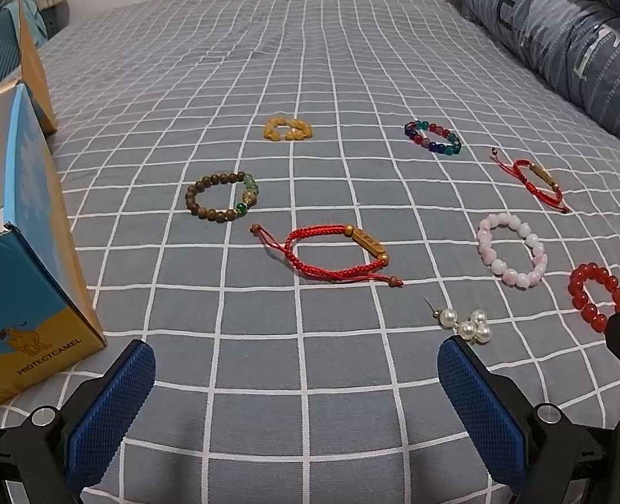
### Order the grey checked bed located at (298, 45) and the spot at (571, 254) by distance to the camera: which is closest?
spot at (571, 254)

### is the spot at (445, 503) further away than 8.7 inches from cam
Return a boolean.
False

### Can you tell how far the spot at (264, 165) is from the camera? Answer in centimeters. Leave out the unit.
31.3

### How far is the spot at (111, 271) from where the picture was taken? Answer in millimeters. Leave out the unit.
232

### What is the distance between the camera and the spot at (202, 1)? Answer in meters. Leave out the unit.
0.866

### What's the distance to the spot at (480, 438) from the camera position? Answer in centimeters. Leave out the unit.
7.7

